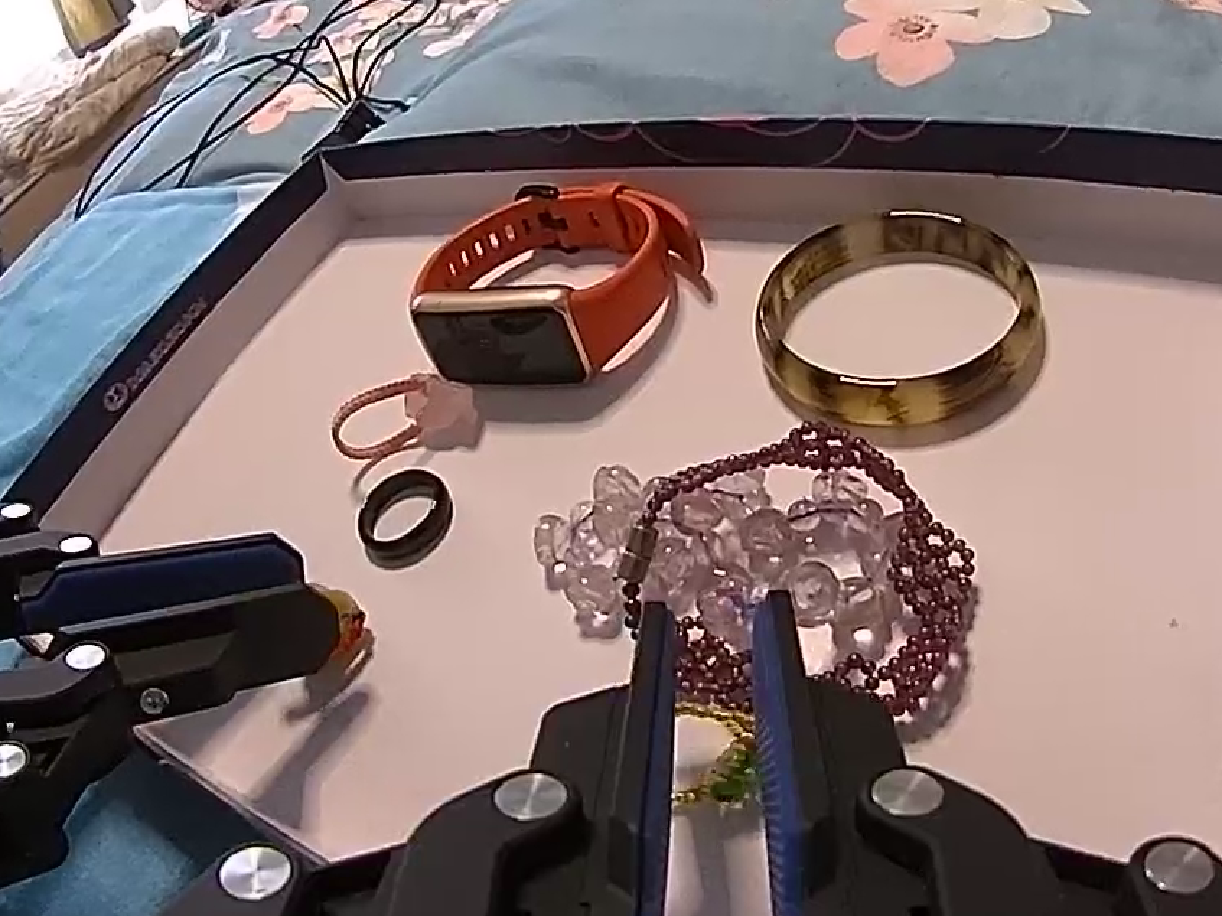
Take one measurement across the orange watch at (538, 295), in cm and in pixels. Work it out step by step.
Physical span ≈ 7.0 cm
Edges: (436, 367), (670, 203)
Apparent span = √((670 - 436)² + (367 - 203)²) = 286 px
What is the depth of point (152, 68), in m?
1.795
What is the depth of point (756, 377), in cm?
19.0
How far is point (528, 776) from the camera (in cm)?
8.1
